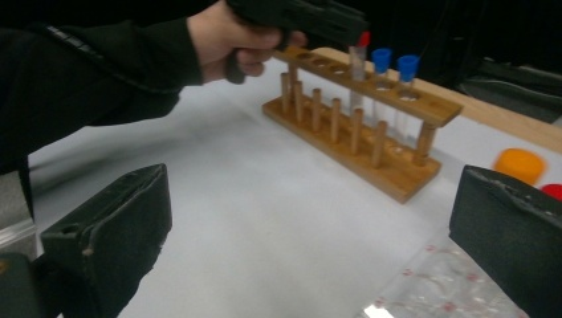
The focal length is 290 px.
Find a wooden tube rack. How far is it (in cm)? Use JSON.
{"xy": [399, 171], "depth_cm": 30.1}
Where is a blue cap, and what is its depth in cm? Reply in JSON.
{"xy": [408, 61], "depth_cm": 26.2}
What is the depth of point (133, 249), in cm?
6.9
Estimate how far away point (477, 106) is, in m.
0.443
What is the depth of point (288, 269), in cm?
24.3
